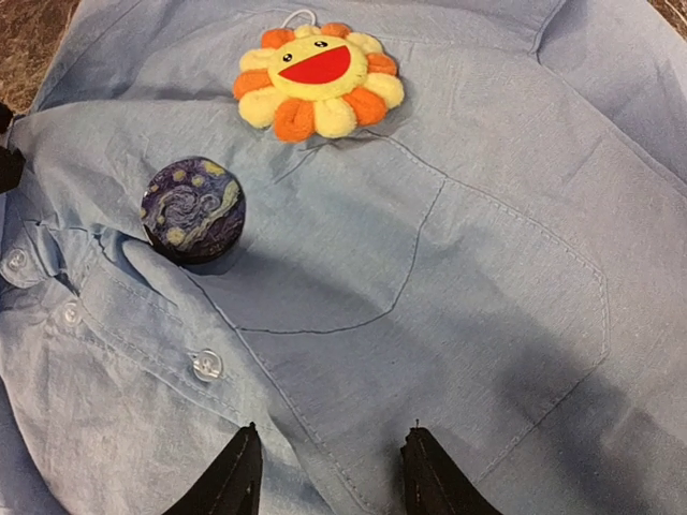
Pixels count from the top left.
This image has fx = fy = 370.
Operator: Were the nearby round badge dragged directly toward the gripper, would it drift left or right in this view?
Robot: right
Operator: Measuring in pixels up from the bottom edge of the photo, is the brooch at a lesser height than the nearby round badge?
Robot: no
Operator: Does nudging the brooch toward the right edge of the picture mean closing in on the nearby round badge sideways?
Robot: no
